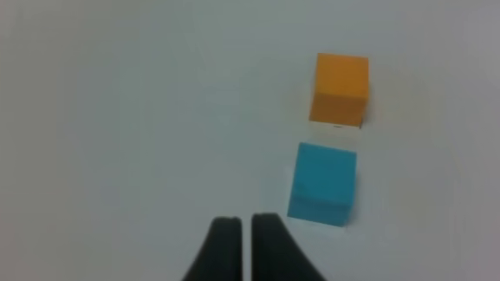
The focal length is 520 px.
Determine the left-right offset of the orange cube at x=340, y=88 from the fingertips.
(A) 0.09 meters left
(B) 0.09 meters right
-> B
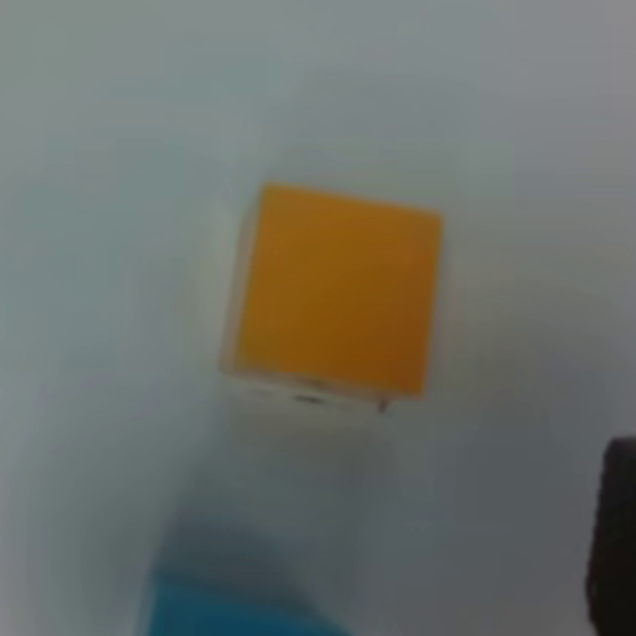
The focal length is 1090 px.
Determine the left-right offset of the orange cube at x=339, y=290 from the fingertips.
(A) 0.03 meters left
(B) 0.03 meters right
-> B
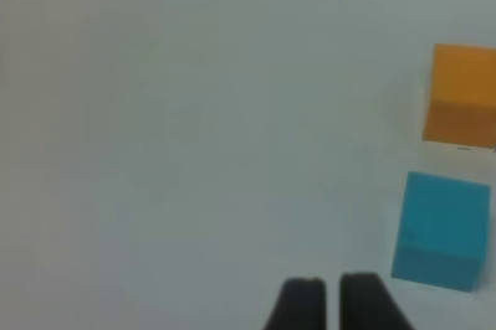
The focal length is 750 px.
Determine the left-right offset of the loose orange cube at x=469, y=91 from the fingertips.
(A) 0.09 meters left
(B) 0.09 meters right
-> B
